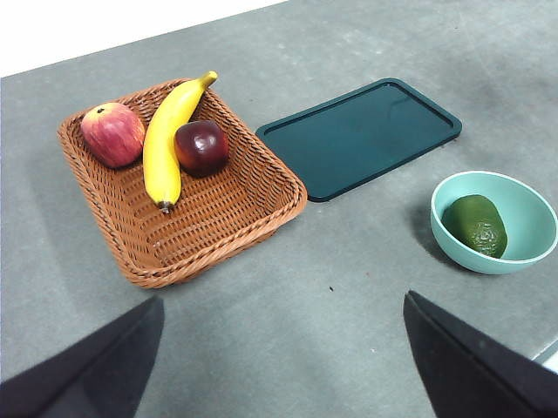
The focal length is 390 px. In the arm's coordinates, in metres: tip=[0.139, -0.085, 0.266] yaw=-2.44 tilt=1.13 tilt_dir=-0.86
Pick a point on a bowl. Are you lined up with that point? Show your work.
Bowl: at (531, 236)
Spot straight below the gripper: below the picture
Offset right in the picture ≈ 0.248 m
Offset up in the picture ≈ 0.204 m
Picture right, in the arm's axes = (cos(yaw), sin(yaw)) = (cos(-2.44), sin(-2.44)) = (-0.764, -0.645)
Picture up, in the arm's axes = (-sin(yaw), cos(yaw)) = (0.645, -0.764)
Move = offset right · picture right + offset up · picture up = 0.248 · (-0.764, -0.645) + 0.204 · (0.645, -0.764) = (-0.058, -0.316) m
New position = tip + move = (0.139, -0.085) + (-0.058, -0.316) = (0.081, -0.401) m
Length of the move = √((-0.058)² + (-0.316)²) = 0.321 m
Lined up (within 0.02 m)? 0.321 ≥ 0.02, so no
